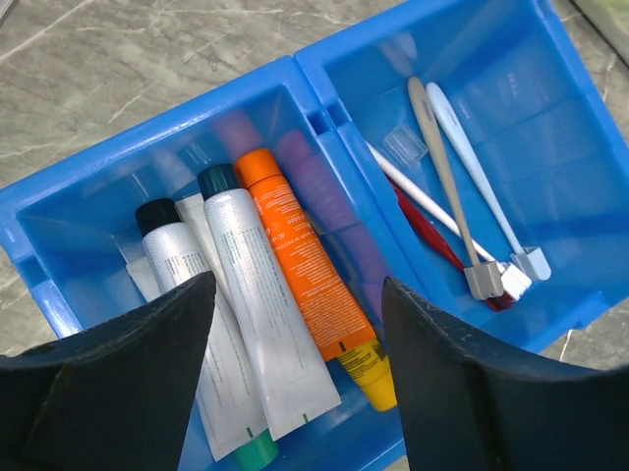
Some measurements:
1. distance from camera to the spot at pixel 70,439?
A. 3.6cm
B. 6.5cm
B. 6.5cm
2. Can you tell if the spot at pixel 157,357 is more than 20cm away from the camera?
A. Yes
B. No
B. No
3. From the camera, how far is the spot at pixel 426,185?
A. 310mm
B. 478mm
A. 310mm
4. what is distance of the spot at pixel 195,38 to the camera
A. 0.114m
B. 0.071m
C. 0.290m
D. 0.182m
C. 0.290m
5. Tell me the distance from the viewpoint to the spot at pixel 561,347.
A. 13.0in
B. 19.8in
A. 13.0in
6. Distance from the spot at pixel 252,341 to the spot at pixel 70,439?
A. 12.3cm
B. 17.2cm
B. 17.2cm
